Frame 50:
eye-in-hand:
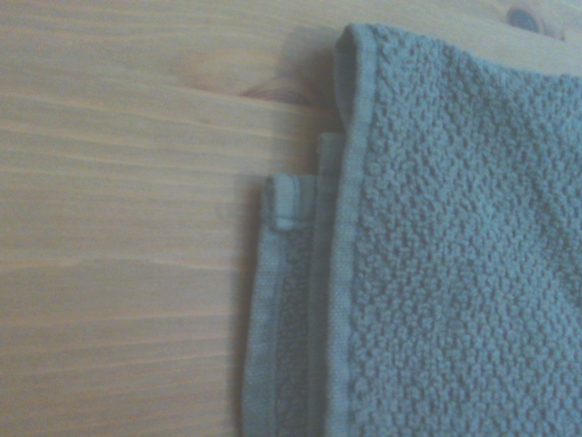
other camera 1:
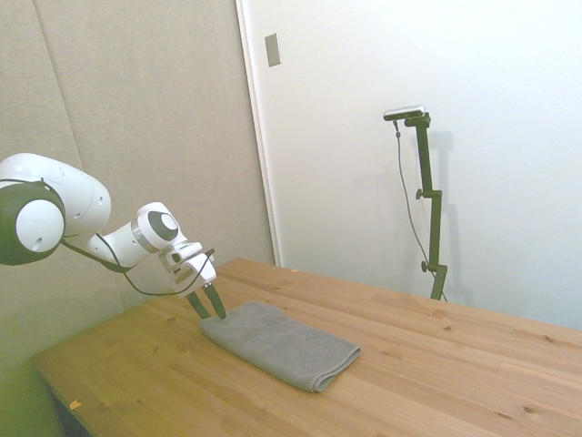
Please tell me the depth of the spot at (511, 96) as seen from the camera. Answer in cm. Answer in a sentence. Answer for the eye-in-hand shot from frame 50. In camera coordinates, the spot at (511, 96) has a depth of 18.4 centimetres.
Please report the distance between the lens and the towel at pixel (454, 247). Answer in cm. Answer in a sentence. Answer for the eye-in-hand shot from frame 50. The towel at pixel (454, 247) sits 16.0 centimetres from the camera.
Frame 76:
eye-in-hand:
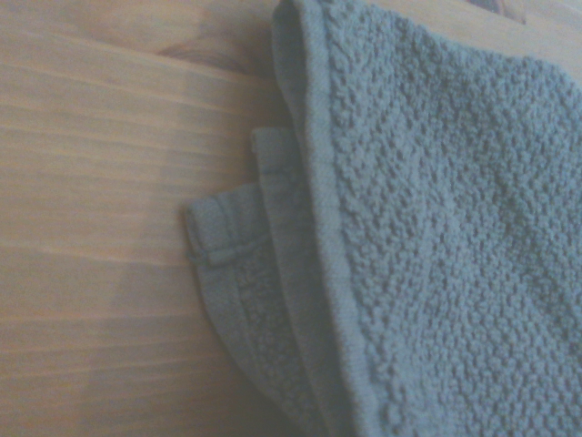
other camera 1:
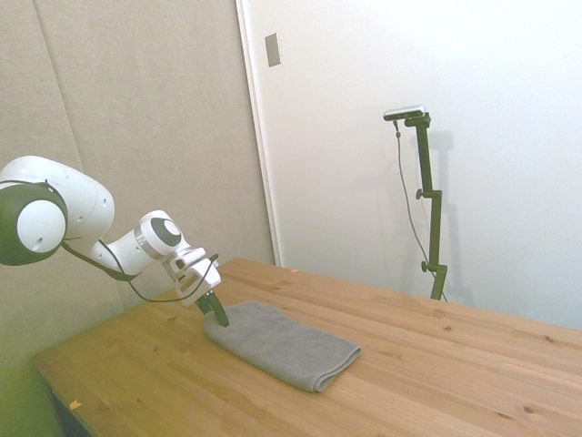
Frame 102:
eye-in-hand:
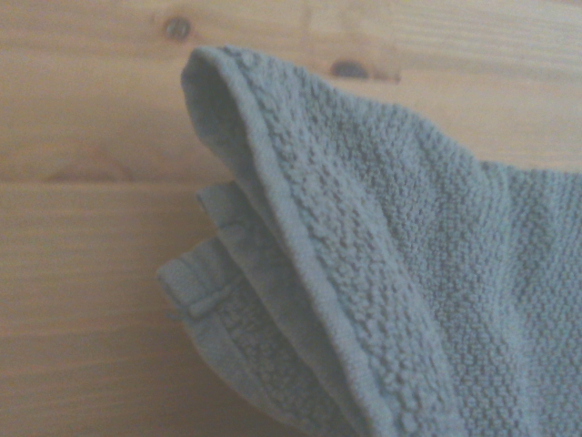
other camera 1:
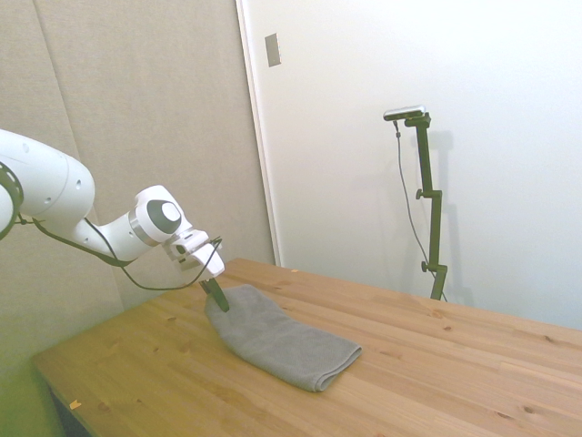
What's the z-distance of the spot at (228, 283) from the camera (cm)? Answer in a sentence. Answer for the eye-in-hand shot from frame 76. The range from the camera to the spot at (228, 283) is 12.8 centimetres.
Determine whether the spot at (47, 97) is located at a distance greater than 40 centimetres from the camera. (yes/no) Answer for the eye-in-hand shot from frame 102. No
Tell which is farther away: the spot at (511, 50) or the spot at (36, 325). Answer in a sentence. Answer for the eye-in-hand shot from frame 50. As for the spot at (511, 50) and the spot at (36, 325), the farther away is the spot at (511, 50).
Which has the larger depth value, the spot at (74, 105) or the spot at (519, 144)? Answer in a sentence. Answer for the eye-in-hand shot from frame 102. Between the spot at (519, 144) and the spot at (74, 105), the one that lies farther from the camera is the spot at (519, 144).
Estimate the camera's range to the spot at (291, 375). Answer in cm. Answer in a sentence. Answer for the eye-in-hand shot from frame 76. Along the camera's viewing axis, the spot at (291, 375) is 12.2 centimetres out.
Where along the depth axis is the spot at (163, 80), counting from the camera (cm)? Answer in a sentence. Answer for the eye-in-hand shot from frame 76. The camera's distance to the spot at (163, 80) comes out to 13.3 centimetres.
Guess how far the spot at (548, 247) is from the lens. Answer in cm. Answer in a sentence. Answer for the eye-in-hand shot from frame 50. Seen from the camera, the spot at (548, 247) lies at a depth of 18.2 centimetres.
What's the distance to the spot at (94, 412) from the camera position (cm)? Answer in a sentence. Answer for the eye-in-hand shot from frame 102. The depth of the spot at (94, 412) is 18.4 centimetres.
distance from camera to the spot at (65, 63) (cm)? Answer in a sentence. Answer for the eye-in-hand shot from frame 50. The camera is separated from the spot at (65, 63) by 13.7 centimetres.
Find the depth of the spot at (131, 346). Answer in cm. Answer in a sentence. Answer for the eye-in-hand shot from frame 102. Relative to the camera, the spot at (131, 346) sits at a depth of 19.4 centimetres.
